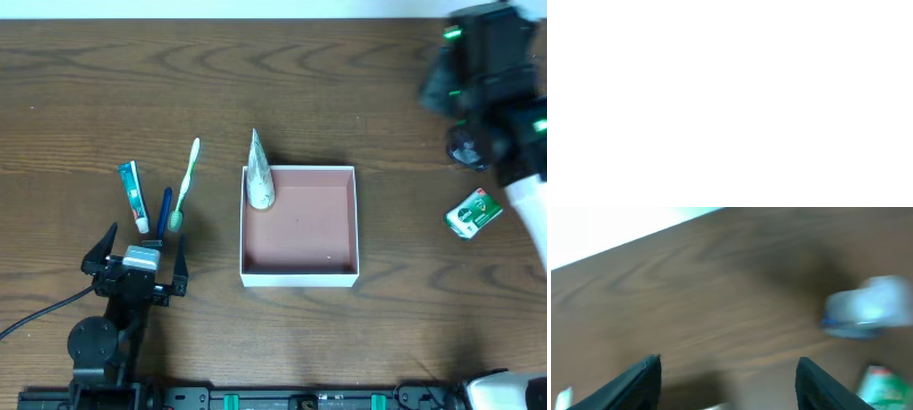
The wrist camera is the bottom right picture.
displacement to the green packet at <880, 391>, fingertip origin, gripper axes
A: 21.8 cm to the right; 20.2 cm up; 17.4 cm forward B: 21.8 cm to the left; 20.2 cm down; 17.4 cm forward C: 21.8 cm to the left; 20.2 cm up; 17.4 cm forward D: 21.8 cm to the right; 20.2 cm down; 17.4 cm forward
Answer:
D
